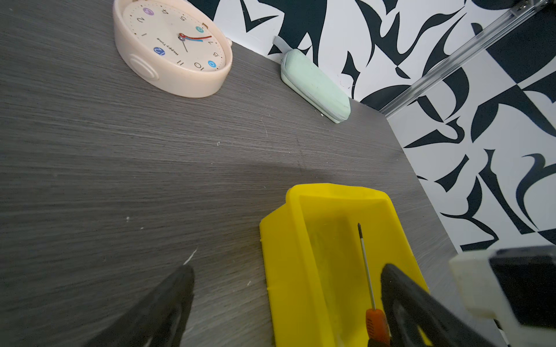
left or right of the jaws: the yellow bin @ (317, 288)
Easy: right.

The gripper tips — how far from the screwdriver (centimetres)?
Roughly 13.7 cm.

What's the z-distance of the yellow bin from the camera (centimetres)?
14.0 cm.

